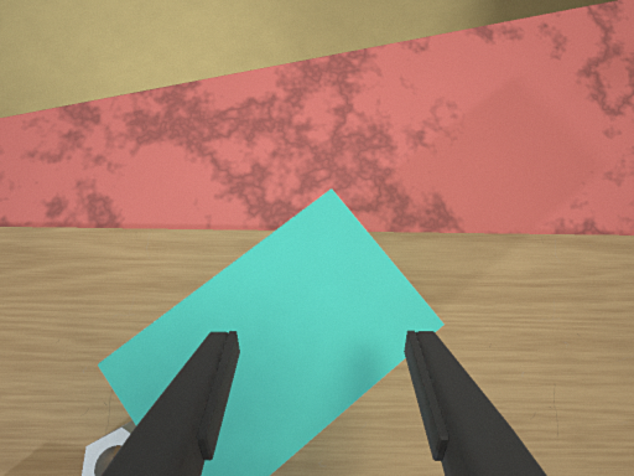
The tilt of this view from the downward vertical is 11 degrees.
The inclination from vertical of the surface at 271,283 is 90 degrees.
